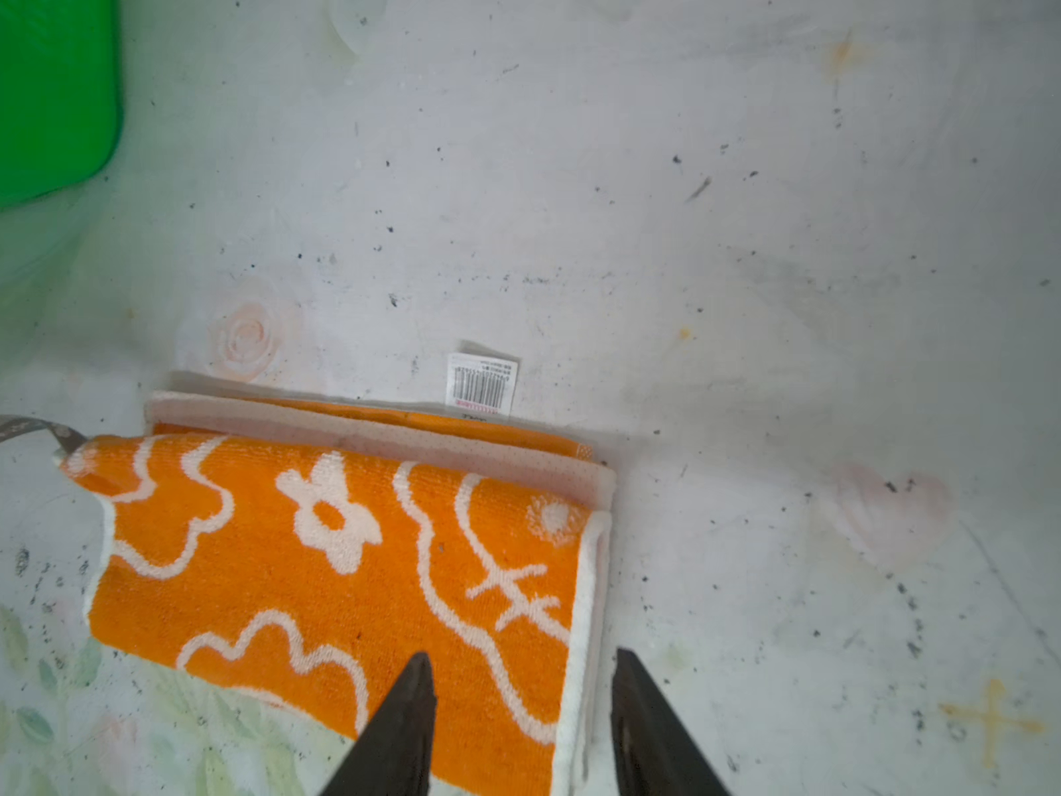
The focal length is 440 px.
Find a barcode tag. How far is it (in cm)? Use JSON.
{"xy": [479, 377], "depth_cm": 19.1}
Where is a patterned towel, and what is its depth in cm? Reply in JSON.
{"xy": [315, 545], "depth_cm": 19.5}
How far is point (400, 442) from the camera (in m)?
0.198
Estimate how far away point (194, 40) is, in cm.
24.0
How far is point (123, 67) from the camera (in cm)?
25.6
